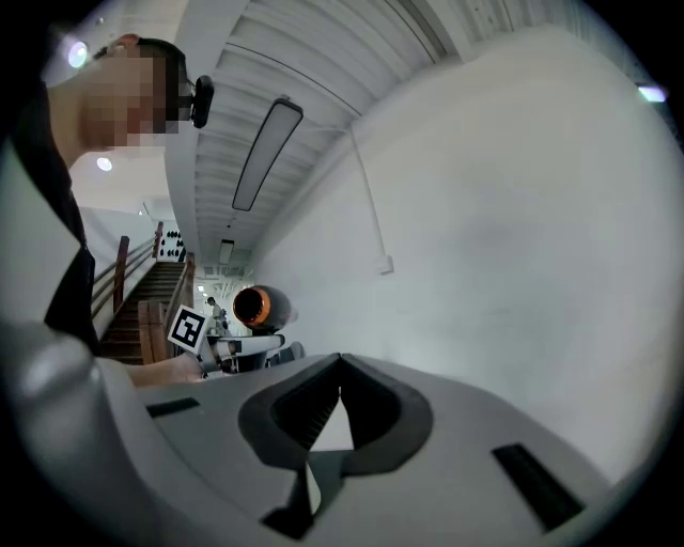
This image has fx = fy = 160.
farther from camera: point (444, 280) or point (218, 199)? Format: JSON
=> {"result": "point (218, 199)"}
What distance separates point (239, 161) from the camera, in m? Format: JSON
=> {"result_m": 1.26}
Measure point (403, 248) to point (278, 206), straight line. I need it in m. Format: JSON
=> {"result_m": 1.94}
